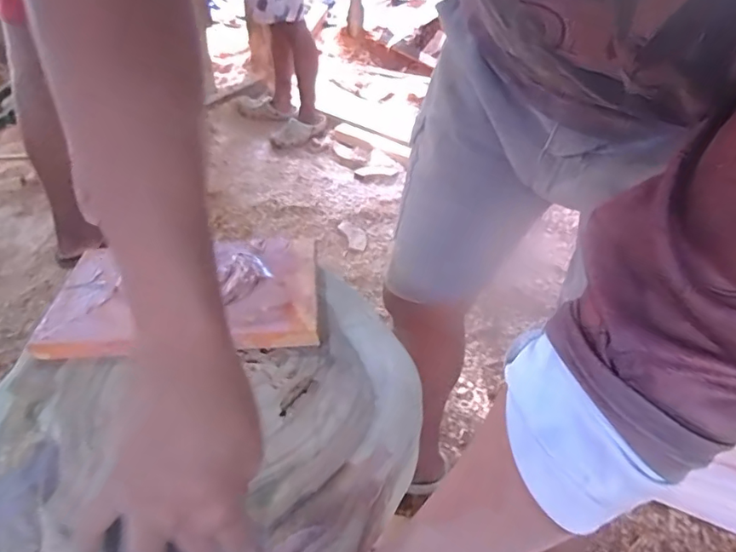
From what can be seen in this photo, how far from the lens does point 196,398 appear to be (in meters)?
0.282

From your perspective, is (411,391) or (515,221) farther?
(515,221)

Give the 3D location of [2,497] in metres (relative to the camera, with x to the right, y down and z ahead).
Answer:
(-0.280, 0.170, 0.398)

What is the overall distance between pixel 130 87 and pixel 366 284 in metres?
1.190

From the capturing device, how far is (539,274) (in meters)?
1.469

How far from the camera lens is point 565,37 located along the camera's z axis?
0.693 feet

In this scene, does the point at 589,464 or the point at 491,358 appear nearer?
the point at 589,464

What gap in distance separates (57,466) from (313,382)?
0.214m

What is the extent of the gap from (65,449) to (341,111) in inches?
92.60

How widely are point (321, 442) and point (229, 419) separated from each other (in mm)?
161

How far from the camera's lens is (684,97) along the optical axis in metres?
0.192

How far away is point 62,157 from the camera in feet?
4.537

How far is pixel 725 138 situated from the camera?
0.183 m

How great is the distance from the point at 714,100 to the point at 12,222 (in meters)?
1.862

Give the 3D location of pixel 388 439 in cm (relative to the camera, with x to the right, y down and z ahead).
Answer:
(1.8, 13.6, 43.1)

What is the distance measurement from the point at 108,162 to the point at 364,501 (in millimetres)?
299

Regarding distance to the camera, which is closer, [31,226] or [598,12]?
[598,12]

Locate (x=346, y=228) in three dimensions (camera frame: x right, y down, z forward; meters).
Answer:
(-0.068, -0.153, 1.632)

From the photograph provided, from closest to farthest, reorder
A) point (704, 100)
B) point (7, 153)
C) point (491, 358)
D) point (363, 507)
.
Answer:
point (704, 100), point (363, 507), point (491, 358), point (7, 153)

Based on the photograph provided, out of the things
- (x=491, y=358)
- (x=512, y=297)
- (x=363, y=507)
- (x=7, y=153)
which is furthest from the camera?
(x=7, y=153)

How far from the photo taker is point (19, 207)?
166.8 centimetres

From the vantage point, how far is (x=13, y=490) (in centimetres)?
40.2

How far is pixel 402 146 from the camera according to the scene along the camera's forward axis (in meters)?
2.012
